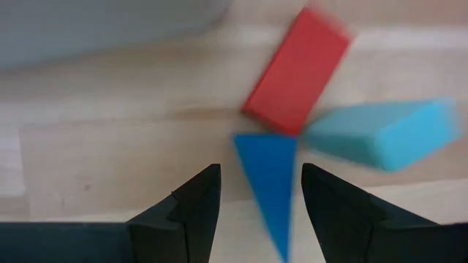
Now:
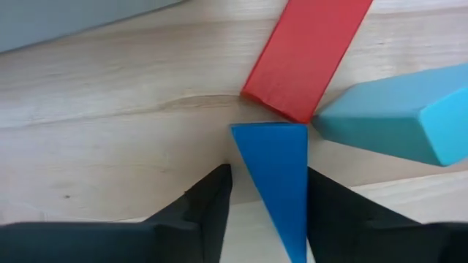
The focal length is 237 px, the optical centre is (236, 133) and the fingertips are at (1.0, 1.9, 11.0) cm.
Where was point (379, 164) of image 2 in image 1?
[354, 171]
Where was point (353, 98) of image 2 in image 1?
[334, 119]
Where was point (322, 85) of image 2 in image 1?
[309, 105]
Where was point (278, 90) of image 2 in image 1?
[274, 107]
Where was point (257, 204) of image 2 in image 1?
[250, 202]
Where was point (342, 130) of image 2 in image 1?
[324, 142]
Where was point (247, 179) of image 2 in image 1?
[243, 180]
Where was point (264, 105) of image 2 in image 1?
[262, 119]
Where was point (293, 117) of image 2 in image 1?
[285, 130]
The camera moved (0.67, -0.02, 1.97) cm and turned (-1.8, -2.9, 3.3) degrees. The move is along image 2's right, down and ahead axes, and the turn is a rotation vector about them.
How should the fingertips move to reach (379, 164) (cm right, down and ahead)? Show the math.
Match in image 1: (354, 171)
Lens distortion: small
Without the rotation = (354, 171) rotated by (1.8, 2.9, -3.3) degrees = (371, 157)
Parallax in x = 371 - 379 = -8 px, too small to triangulate
Estimated depth ≈ 12.4 cm
Right of the camera = (x - centre x) * depth / focal length = (379 - 236) * 12.4 / 237 = 7.5 cm
Down from the camera = (y - centre y) * depth / focal length = (164 - 133) * 12.4 / 237 = 1.6 cm
Offset = (right, down, depth) - fingertips = (7.5, 1.6, 12.4) - (1.0, 1.9, 11.0) = (6.5, -0.3, 1.4) cm
Between the fingers? no
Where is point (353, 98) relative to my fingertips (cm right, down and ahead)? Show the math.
Match in image 1: (334, 119)
Lens distortion: small
Without the rotation = (334, 119) rotated by (1.8, 2.9, -3.3) degrees = (347, 105)
Parallax in y = 105 - 98 = 7 px, too small to triangulate
Estimated depth ≈ 9.6 cm
Right of the camera = (x - centre x) * depth / focal length = (353 - 236) * 9.6 / 237 = 4.7 cm
Down from the camera = (y - centre y) * depth / focal length = (98 - 133) * 9.6 / 237 = -1.4 cm
Offset = (right, down, depth) - fingertips = (4.7, -1.4, 9.6) - (1.0, 1.9, 11.0) = (3.7, -3.3, -1.4) cm
Between the fingers? no
